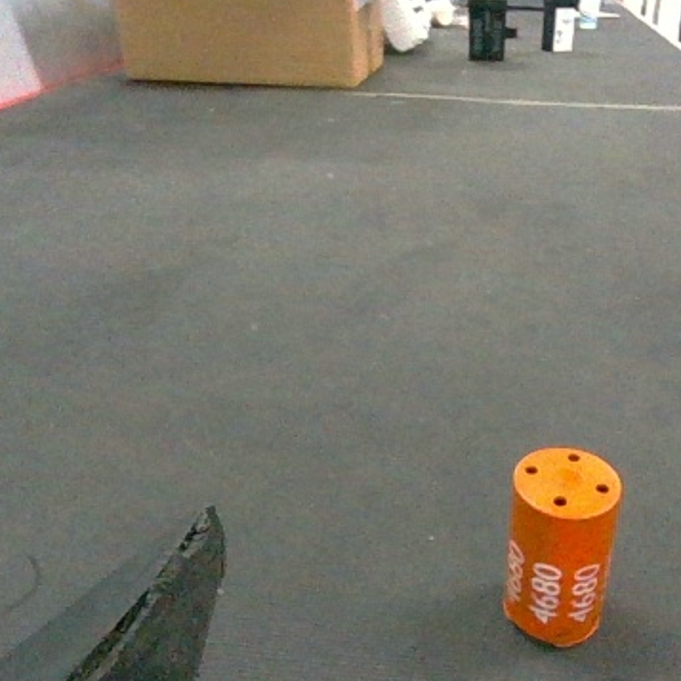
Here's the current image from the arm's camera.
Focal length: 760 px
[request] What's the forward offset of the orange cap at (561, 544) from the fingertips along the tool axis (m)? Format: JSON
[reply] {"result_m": 0.152}
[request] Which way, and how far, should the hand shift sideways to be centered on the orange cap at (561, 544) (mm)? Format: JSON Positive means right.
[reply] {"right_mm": 37}
